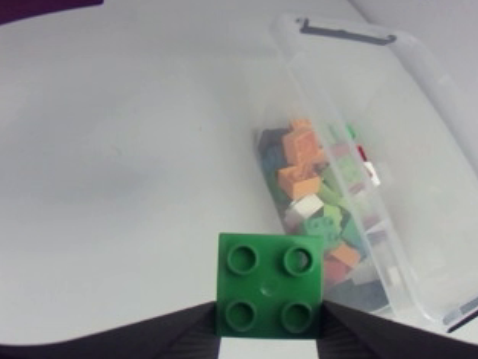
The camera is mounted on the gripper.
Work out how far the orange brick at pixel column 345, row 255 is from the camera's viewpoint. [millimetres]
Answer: 256 mm.
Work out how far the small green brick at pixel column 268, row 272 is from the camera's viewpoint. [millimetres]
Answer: 98 mm.
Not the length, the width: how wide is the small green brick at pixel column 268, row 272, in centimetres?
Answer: 3.0 cm.
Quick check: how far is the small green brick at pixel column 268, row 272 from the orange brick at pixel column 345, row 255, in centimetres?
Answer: 16.8 cm.
